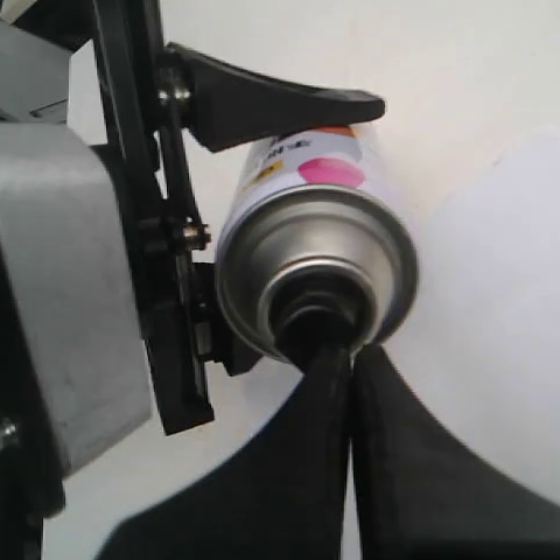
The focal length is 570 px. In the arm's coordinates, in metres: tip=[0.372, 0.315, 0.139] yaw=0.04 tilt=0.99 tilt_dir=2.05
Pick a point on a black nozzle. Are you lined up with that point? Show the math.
Black nozzle: at (310, 313)
Going straight down, the gripper lands at: (545, 495)
Gap right in the image ≈ -0.008 m
Gap up in the image ≈ 0.024 m
Image right, in the arm's axes = (cos(yaw), sin(yaw)) = (cos(0.04), sin(0.04)) = (0.999, 0.040)
Image up, in the arm's axes = (-sin(yaw), cos(yaw)) = (-0.040, 0.999)
Move = gap right × image right + gap up × image up = -0.008 × (0.999, 0.040) + 0.024 × (-0.040, 0.999) = (-0.009, 0.024) m
Goal = tip + move = (0.372, 0.315) + (-0.009, 0.024) = (0.363, 0.339) m
Distance to move = √((-0.009)² + 0.024²) = 0.026 m
Lined up (within 0.02 m)? 0.026 ≥ 0.02, so no
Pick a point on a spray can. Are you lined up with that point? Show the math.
Spray can: at (322, 263)
Going straight down, the gripper lands at: (545, 495)
Gap right in the image ≈ -0.006 m
Gap up in the image ≈ 0.037 m
Image right, in the arm's axes = (cos(yaw), sin(yaw)) = (cos(0.04), sin(0.04)) = (0.999, 0.040)
Image up, in the arm's axes = (-sin(yaw), cos(yaw)) = (-0.040, 0.999)
Move = gap right × image right + gap up × image up = -0.006 × (0.999, 0.040) + 0.037 × (-0.040, 0.999) = (-0.007, 0.037) m
Goal = tip + move = (0.372, 0.315) + (-0.007, 0.037) = (0.365, 0.352) m
Distance to move = √((-0.007)² + 0.037²) = 0.038 m
Lined up (within 0.02 m)? 0.038 ≥ 0.02, so no
